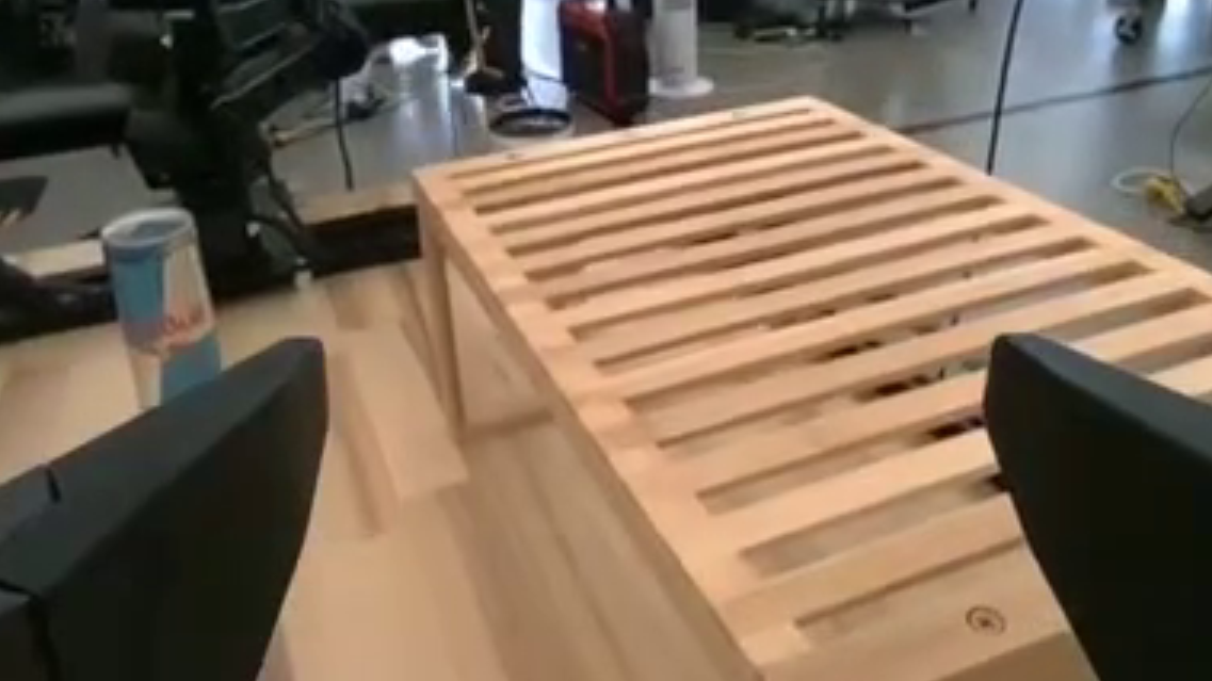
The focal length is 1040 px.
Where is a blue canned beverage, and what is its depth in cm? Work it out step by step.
Location: (148, 238)
Edge pixels: (121, 314), (208, 294)
Apparent size = √((208 - 121)² + (314 - 294)²) = 89 px
Actual size ≈ 4.9 cm
Distance from the camera = focal length × actual size / apparent size = 1040 × 4.9 / 89 = 57.3 cm
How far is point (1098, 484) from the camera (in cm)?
8.8
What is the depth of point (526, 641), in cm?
46.8
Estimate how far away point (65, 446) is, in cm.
63.8
